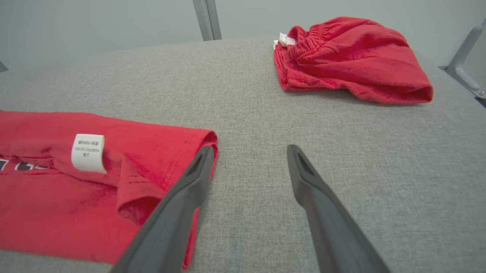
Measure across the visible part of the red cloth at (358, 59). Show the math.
True span ~ 18.0 cm
Edge pixels: (275, 48), (419, 67)
Span in pixels = sqrt((419 - 275)**2 + (67 - 48)**2) = 145 px
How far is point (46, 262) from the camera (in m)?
0.14
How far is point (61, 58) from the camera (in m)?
0.73
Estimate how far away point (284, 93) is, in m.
0.22
